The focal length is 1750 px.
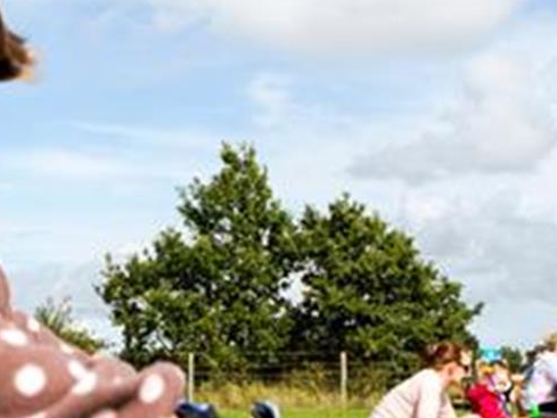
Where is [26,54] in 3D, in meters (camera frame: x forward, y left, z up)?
(2.29, 0.33, 0.20)

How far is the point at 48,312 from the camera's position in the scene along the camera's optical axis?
134ft

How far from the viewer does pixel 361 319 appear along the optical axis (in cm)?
5170

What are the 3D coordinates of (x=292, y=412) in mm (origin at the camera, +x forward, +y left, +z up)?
(34180, -242, -3929)

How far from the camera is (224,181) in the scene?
171ft

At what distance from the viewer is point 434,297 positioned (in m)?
52.1

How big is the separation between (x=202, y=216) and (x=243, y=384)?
35.4 ft

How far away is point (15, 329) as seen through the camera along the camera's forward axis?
62.3 inches

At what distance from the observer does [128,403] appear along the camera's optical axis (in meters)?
1.56

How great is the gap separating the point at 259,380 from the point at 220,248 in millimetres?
7696

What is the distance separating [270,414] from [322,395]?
122 ft

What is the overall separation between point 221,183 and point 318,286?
416cm

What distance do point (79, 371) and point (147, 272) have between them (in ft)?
162

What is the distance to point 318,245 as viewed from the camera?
170 ft

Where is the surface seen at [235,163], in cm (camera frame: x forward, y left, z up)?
(5182, 129, 134)

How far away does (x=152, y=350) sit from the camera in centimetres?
5015

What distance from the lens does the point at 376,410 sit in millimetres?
13653
